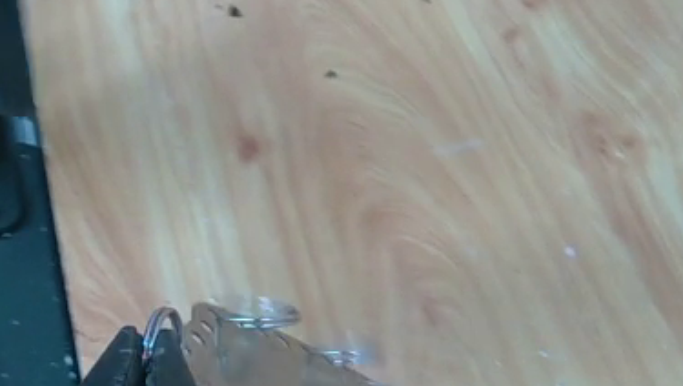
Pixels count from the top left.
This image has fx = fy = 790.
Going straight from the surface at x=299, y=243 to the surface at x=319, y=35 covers 12.0 centimeters.
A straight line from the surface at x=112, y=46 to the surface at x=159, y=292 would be 16.2 centimeters long.
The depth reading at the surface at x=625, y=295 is 35.6 centimeters.
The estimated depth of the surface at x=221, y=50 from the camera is 44.4 centimeters.
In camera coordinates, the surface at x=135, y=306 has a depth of 38.8 centimeters.
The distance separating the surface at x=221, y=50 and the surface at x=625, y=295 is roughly 23.9 centimeters.
